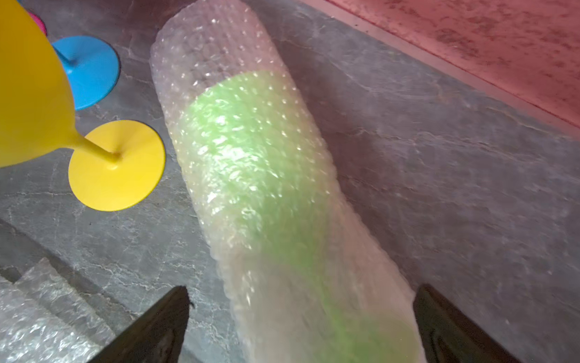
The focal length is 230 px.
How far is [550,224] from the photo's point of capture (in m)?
0.216

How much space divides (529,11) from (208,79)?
0.915 feet

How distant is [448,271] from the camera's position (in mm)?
202

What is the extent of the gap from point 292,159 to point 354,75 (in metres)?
0.158

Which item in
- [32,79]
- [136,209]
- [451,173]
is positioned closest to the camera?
[32,79]

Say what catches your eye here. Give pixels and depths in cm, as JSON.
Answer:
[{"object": "bubble wrap sleeve", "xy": [206, 35], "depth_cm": 13.3}, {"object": "light green goblet", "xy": [256, 187], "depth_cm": 12.4}]

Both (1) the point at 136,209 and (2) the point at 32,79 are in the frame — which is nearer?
(2) the point at 32,79

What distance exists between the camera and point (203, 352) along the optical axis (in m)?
0.179

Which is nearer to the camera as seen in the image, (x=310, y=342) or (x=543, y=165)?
(x=310, y=342)

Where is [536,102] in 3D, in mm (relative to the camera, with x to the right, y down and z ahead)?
(275, -82, 247)

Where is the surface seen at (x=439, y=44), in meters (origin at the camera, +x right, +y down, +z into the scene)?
(0.171, -0.146, 0.255)

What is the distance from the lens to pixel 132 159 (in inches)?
8.02

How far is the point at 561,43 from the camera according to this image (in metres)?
0.201

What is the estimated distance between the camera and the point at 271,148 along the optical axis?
0.127m

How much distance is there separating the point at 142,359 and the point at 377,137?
0.219 meters

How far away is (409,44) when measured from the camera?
255mm

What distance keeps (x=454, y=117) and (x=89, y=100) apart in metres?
0.352

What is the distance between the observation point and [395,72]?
0.243 metres
